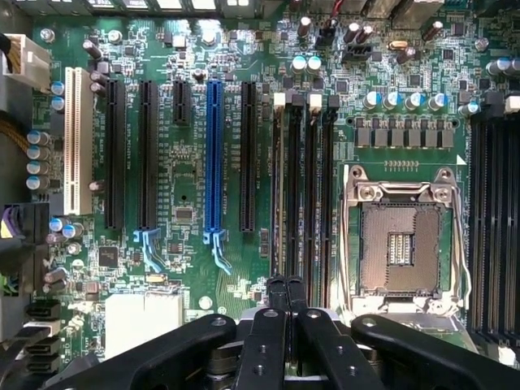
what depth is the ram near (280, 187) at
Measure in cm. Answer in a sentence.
The ram near (280, 187) lies at roughly 19.6 centimetres from the camera.
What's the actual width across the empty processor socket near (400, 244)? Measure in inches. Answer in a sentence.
Edge to edge, the empty processor socket near (400, 244) spans 1.9 inches.
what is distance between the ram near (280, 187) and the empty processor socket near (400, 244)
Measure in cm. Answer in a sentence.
The direct distance between the ram near (280, 187) and the empty processor socket near (400, 244) works out to 8.3 centimetres.
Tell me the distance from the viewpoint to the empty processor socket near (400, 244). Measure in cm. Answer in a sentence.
The depth of the empty processor socket near (400, 244) is 19.8 centimetres.
